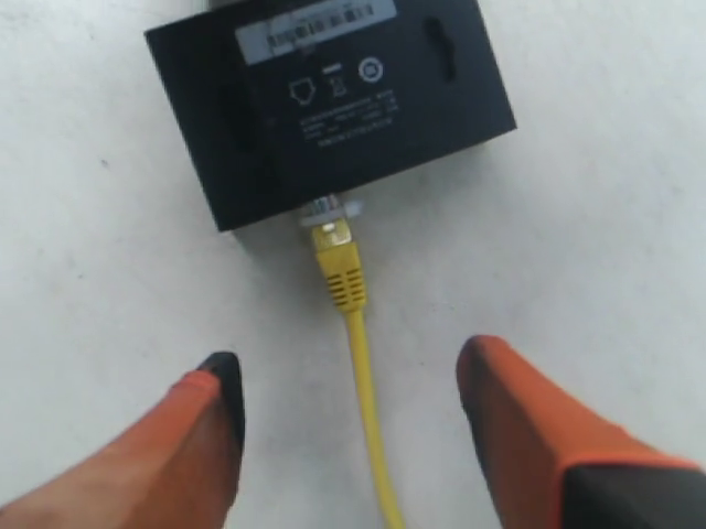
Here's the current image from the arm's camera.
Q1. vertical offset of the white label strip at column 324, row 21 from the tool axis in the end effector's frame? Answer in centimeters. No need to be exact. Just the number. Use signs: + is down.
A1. -8

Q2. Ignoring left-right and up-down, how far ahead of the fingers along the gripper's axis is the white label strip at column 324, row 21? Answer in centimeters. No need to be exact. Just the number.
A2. 5

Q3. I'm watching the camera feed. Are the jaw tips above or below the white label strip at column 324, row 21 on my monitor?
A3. below

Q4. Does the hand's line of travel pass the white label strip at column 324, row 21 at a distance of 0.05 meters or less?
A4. no

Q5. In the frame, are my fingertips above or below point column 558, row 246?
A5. below

